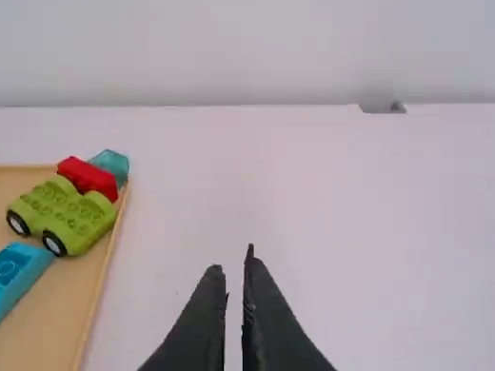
Q: How far is the wooden tray at x=65, y=342 from the end effector fingertips? Report lengths in cm. No need to be exact. Just the number.
A: 23
